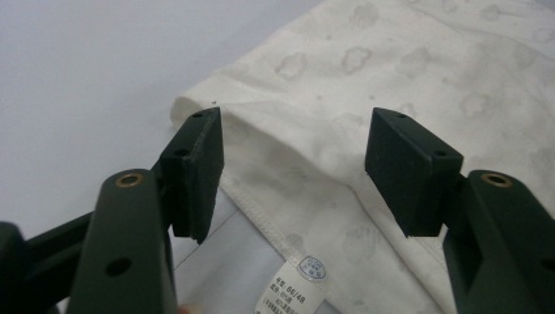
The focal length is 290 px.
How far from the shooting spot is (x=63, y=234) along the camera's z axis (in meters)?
0.065

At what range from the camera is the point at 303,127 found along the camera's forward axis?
5.60 inches

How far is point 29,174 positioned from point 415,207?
0.160m

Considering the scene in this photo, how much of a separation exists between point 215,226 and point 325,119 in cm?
8.1

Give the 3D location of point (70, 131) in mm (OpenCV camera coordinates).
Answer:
(-103, -13, 140)

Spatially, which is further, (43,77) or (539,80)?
(539,80)

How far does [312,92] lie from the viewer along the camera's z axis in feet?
0.547

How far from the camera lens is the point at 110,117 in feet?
0.482

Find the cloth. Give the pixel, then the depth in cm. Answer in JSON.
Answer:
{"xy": [393, 79], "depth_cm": 17.8}

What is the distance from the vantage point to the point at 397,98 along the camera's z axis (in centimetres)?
17.3

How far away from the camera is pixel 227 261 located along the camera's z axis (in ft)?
0.408

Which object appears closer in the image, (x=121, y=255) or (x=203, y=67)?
(x=121, y=255)

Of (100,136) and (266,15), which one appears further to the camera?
(266,15)

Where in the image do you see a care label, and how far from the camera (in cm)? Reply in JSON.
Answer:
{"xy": [297, 288], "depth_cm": 12.3}

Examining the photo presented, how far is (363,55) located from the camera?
0.600 ft

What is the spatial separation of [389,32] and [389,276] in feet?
0.518

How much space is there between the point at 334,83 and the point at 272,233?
9.7 cm

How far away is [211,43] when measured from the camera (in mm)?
179

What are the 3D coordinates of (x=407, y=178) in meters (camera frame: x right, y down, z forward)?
(0.040, 0.007, 0.087)
